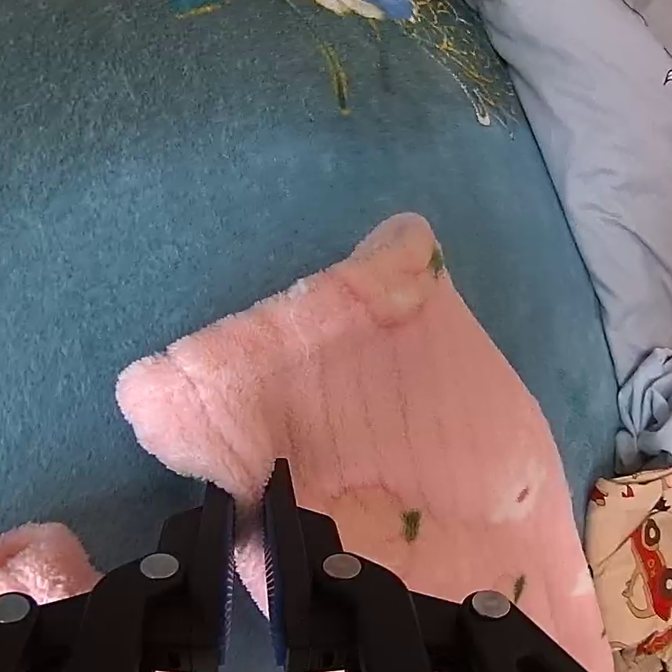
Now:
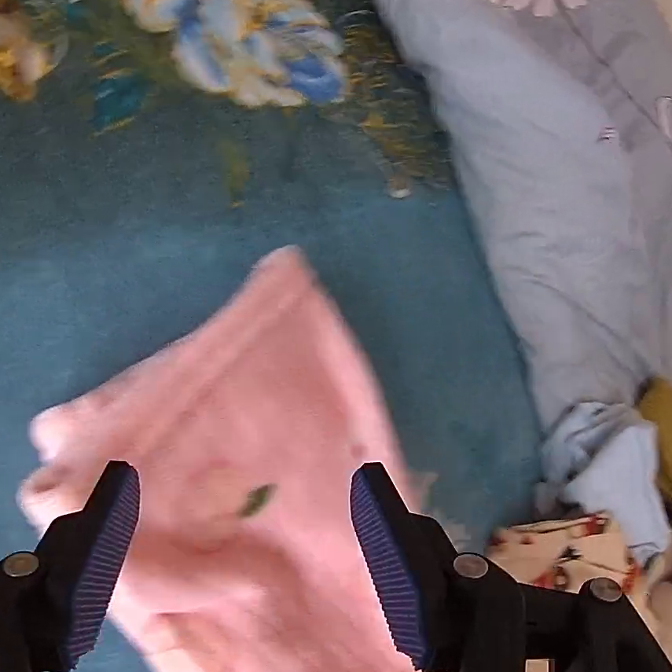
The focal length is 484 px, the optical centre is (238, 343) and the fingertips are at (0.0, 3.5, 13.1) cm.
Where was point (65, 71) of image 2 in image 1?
out of view
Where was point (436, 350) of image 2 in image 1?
[537, 289]
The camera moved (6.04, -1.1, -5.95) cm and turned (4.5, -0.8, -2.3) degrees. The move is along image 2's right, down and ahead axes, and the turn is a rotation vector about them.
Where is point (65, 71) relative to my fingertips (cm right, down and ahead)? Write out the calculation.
Match in image 1: out of view, so can't triangulate
Estimated depth ≈ 24.3 cm
Right of the camera ≈ -10.3 cm
Down from the camera ≈ -16.2 cm
From the fingertips = (right, down, depth) - fingertips = (-10.3, -16.2, 24.3) - (0.0, 3.5, 13.1) = (-10.3, -19.7, 11.2) cm
Between the fingers? no
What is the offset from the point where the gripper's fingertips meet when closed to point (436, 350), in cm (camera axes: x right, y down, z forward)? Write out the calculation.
Match in image 1: (537, 289)
Lens distortion: too large to triangulate
Estimated depth ≈ 34.0 cm
Right of the camera ≈ 14.7 cm
Down from the camera ≈ 0.5 cm
From the fingertips = (right, down, depth) - fingertips = (14.7, 0.5, 34.0) - (0.0, 3.5, 13.1) = (14.7, -3.0, 20.9) cm
Between the fingers? no
